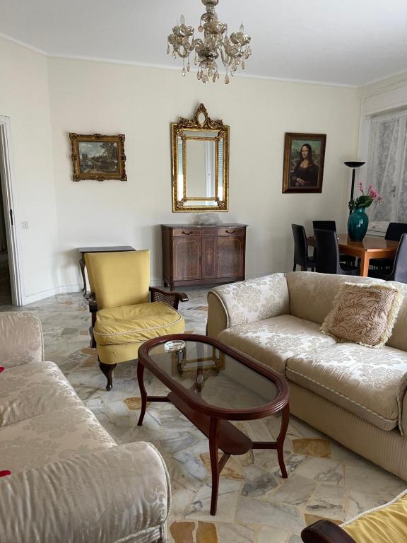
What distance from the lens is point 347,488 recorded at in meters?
1.92

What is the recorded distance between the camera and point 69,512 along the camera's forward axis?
87cm

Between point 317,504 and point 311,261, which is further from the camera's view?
point 311,261

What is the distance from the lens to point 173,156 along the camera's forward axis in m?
5.55

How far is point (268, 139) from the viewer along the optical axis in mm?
6012

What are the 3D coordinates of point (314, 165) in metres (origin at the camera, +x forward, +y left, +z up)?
(6.32, -1.74, 1.66)

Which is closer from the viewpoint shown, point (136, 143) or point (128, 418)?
point (128, 418)

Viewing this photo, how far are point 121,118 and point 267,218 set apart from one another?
8.41 feet

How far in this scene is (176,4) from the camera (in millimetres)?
3590

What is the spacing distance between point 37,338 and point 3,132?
3160 millimetres

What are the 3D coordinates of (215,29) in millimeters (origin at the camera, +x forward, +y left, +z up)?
(2932, -90, 1757)

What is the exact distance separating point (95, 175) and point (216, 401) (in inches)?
162

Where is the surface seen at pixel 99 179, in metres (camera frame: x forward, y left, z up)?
(5.30, 1.37, 1.20)

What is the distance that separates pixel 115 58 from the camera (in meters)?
5.06

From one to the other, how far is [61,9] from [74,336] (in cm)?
301

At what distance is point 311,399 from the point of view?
7.61 feet

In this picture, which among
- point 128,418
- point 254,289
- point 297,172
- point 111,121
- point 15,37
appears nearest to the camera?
point 128,418

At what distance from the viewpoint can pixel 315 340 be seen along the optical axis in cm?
259

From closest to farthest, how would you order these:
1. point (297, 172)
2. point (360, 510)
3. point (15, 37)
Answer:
1. point (360, 510)
2. point (15, 37)
3. point (297, 172)

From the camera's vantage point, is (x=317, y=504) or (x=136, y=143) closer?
(x=317, y=504)

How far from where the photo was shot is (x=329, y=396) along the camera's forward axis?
85.1 inches

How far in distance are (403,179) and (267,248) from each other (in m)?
2.15

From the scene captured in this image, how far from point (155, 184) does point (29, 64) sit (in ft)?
6.58
